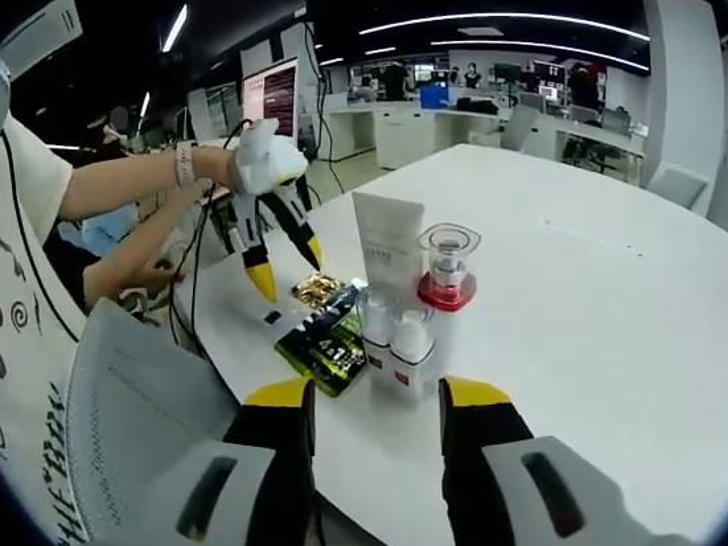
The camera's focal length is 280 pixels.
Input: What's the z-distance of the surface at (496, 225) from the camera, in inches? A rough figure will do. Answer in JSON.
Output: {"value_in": 20}
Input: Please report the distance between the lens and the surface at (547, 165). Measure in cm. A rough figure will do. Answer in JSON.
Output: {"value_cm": 78}
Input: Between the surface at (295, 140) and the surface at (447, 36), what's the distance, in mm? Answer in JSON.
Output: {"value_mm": 5527}
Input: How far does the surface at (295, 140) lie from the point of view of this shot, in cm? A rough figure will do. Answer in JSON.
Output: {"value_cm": 57}
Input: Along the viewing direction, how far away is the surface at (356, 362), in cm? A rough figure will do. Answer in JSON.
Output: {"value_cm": 30}
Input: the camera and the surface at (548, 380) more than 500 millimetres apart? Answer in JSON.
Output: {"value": false}
